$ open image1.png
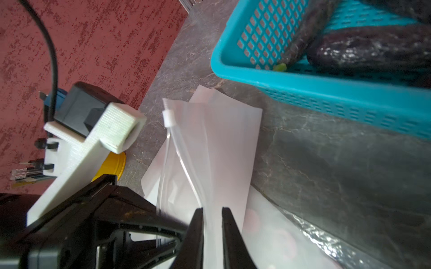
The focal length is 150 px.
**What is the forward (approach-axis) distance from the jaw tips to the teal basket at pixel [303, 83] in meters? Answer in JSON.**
{"value_m": 0.044}

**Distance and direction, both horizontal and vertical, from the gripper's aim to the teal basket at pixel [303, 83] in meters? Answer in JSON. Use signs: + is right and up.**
{"right_m": 0.061, "up_m": 0.069}

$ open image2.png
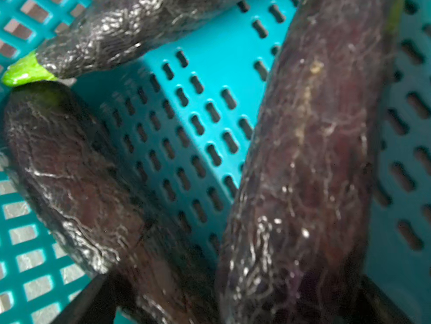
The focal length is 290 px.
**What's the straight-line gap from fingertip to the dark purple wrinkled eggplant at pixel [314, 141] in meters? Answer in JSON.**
{"value_m": 0.057}

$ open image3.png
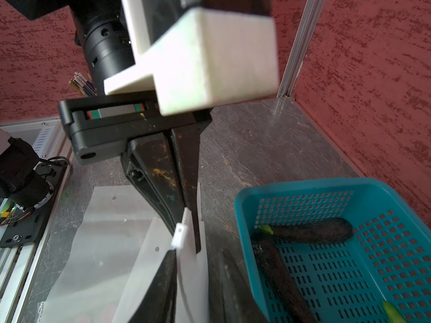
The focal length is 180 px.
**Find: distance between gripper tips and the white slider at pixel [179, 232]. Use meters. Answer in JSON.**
{"value_m": 0.017}

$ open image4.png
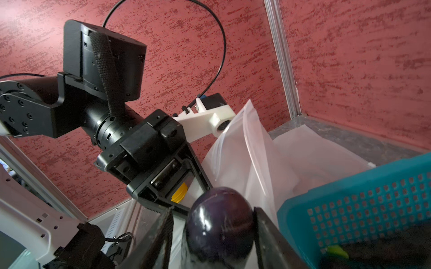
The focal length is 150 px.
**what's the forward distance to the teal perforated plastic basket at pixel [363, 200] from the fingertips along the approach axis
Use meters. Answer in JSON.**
{"value_m": 0.091}

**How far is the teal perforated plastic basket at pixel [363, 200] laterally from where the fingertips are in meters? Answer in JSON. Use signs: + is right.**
{"right_m": 0.215}

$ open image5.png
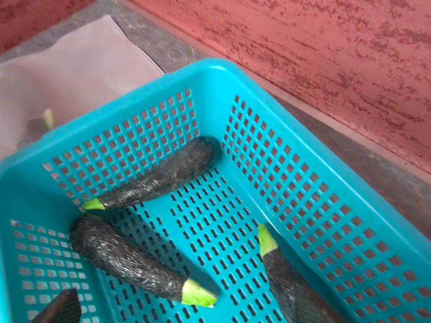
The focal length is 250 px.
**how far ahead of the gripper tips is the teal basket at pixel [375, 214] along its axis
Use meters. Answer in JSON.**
{"value_m": 0.078}

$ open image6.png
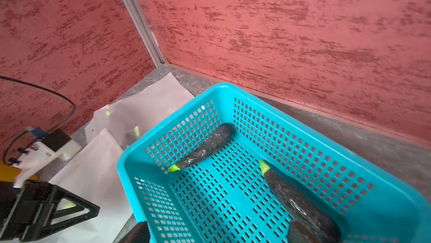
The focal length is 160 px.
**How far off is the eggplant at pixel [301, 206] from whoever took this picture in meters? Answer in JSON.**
{"value_m": 0.246}

